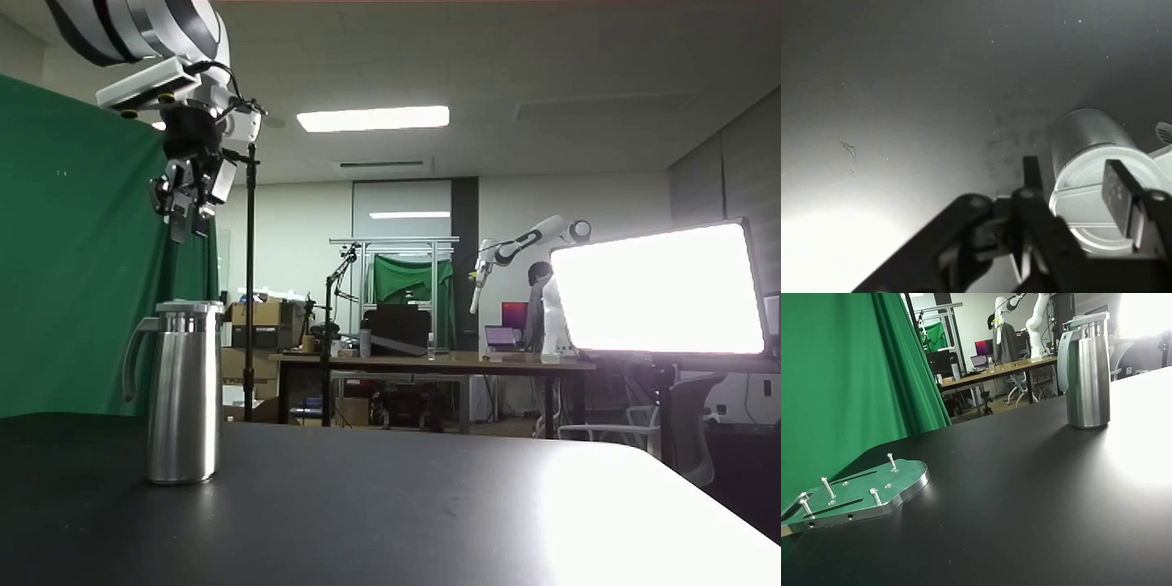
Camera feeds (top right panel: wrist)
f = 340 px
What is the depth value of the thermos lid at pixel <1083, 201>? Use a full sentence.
The estimated depth of the thermos lid at pixel <1083, 201> from the camera is 24.6 centimetres.
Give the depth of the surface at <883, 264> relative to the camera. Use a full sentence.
The z-distance from the camera to the surface at <883, 264> is 9.3 centimetres.
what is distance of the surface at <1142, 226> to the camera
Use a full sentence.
The camera sees the surface at <1142, 226> at a depth of 11.7 centimetres.
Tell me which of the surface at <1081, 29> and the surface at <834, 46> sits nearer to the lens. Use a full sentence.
Depth-wise, of the surface at <1081, 29> and the surface at <834, 46>, the nearer is the surface at <1081, 29>.
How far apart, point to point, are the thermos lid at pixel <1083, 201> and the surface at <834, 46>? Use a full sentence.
Taking depth into account, the thermos lid at pixel <1083, 201> and the surface at <834, 46> are 44.3 centimetres apart.
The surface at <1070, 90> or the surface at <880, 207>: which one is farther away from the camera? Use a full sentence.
Of the surface at <1070, 90> and the surface at <880, 207>, the more remote from the camera is the surface at <880, 207>.
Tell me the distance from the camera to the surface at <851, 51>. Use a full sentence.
The range from the camera to the surface at <851, 51> is 52.3 centimetres.
